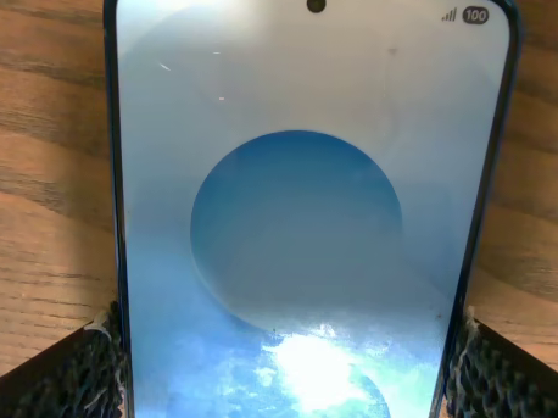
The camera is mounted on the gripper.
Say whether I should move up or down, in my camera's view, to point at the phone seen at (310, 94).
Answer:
Up, as the camera sees it.
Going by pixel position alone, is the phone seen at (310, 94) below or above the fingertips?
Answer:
The phone seen at (310, 94) appears above the fingertips in the image.
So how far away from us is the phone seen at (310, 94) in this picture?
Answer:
Maybe 7.0 cm.
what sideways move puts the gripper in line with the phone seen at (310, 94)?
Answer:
0.4 cm to the right, roughly.
